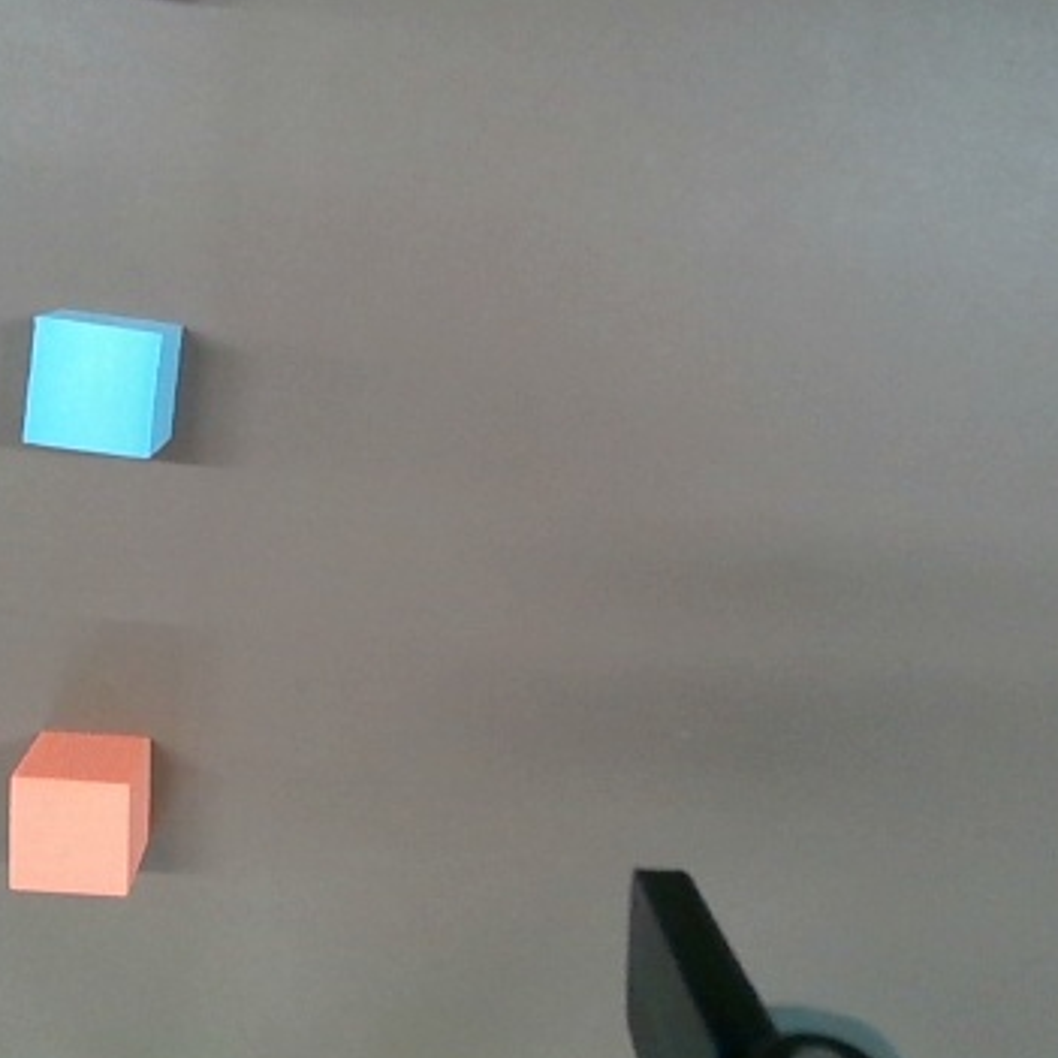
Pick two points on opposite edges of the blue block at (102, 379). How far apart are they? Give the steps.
Physical size ~ 6.3 cm
Endpoints: (94, 452), (110, 317)
Size in the image = sqrt((110 - 94)**2 + (452 - 317)**2) = 136 px
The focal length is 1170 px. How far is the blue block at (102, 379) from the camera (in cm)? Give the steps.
Distance from the camera = focal length * physical size / size in the image = 1170 * 6.3 / 136 = 54.2 cm
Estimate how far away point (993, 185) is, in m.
0.592
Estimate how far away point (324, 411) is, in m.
0.609
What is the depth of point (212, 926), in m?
0.666
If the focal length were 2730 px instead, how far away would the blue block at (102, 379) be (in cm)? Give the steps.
Distance from the camera = focal length * physical size / size in the image = 2730 * 6.3 / 136 = 126.5 cm
